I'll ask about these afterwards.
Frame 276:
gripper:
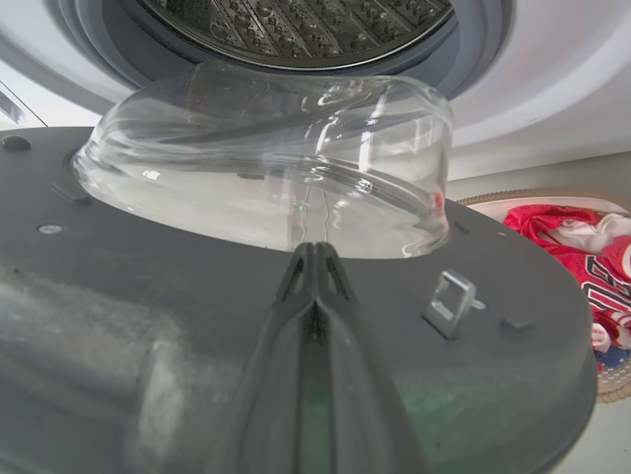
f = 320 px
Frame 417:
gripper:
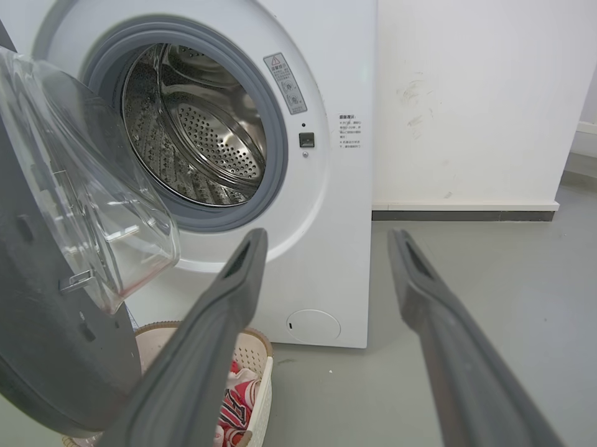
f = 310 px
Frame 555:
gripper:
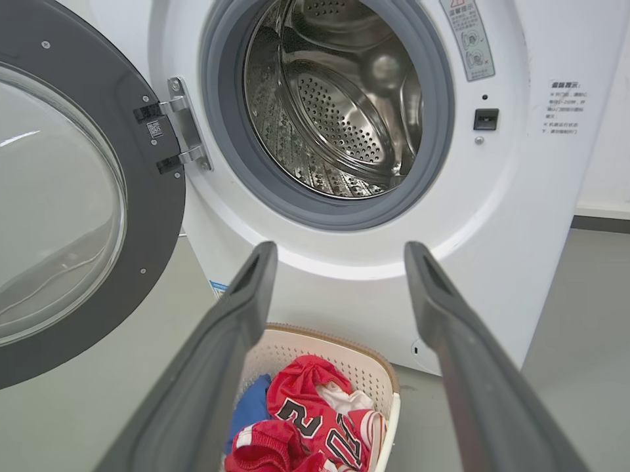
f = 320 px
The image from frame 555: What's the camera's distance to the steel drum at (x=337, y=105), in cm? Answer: Around 77.7 cm.
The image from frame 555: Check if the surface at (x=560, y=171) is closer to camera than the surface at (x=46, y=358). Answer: Yes.
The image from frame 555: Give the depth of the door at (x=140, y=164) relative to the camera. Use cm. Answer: The depth is 45.8 cm.
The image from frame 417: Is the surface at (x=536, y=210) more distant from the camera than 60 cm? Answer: Yes.
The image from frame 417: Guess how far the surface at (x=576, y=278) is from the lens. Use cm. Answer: About 79.3 cm.
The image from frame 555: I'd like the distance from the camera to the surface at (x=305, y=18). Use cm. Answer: That's 69.9 cm.
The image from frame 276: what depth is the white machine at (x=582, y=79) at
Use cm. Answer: It's about 24.5 cm away.
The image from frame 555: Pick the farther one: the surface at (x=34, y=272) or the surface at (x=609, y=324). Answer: The surface at (x=609, y=324), I'd say.
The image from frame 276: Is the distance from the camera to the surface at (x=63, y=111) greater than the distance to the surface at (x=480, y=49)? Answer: Yes.
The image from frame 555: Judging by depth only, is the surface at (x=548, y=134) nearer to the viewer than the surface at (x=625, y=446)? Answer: Yes.
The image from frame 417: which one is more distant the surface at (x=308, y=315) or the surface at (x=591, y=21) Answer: The surface at (x=591, y=21) is the farther one.
